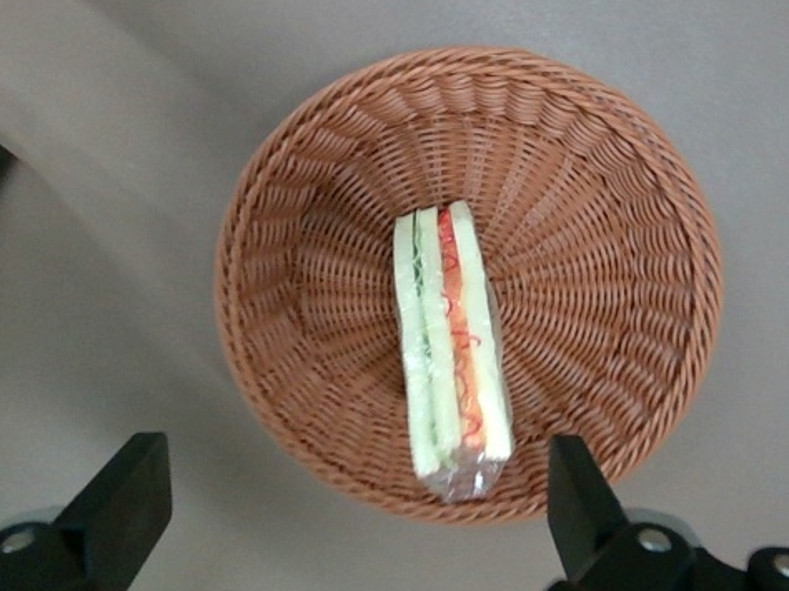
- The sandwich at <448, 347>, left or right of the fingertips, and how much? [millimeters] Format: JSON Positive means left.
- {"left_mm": -32}
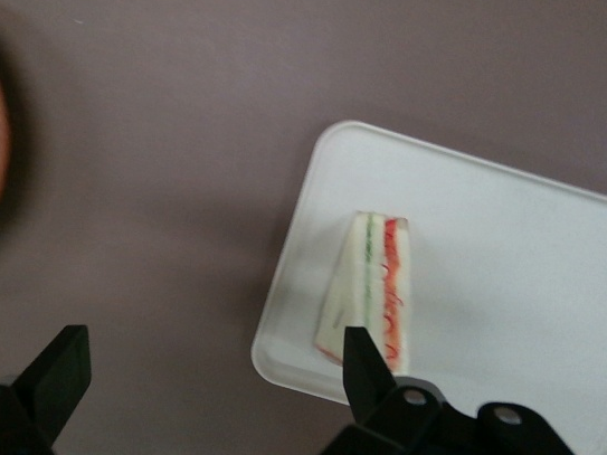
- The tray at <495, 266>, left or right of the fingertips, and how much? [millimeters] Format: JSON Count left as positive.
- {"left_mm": -243}
